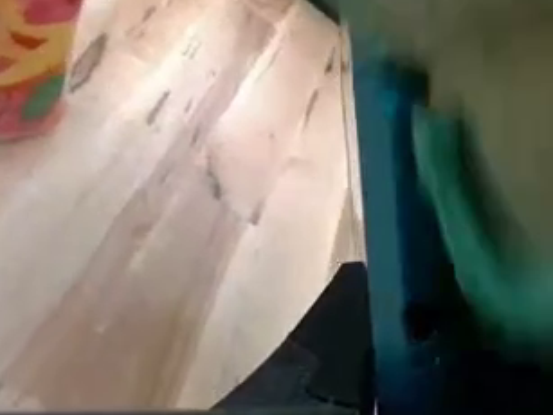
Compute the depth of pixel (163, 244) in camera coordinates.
Around 27.4 cm.
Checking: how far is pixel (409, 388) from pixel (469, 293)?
Somewhere around 1.3 cm.
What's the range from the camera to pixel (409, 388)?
Roughly 6.4 cm.
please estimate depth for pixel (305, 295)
Roughly 30.7 cm.
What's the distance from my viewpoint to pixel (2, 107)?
I'd estimate 24.1 cm.
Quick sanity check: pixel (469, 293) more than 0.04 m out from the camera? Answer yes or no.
Yes
